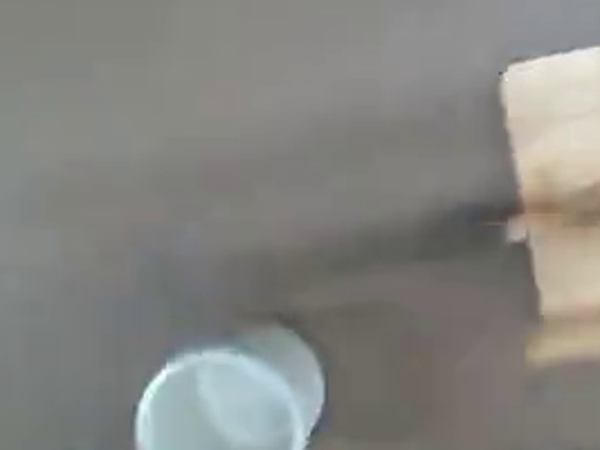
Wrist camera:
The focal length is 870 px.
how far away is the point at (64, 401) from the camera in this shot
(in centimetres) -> I'd estimate 61 cm.
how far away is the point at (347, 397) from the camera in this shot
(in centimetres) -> I'd estimate 56 cm.
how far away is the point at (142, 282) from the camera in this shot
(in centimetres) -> I'd estimate 58 cm.
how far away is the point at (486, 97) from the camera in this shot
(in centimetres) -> I'd estimate 51 cm.
